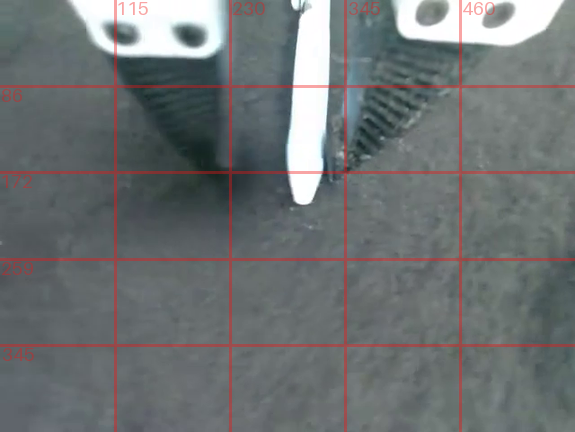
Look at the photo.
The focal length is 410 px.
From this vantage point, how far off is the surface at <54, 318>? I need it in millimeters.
Approximately 108mm.
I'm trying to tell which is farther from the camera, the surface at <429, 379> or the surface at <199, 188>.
The surface at <199, 188>.
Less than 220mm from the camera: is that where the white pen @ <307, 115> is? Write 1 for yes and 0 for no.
1
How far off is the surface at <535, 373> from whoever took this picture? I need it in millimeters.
Approximately 105mm.
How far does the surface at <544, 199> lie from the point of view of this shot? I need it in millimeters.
Approximately 128mm.
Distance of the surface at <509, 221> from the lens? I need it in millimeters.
Approximately 123mm.
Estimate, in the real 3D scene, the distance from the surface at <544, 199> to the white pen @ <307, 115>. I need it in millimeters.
Approximately 79mm.
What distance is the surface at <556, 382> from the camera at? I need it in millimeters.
Approximately 104mm.
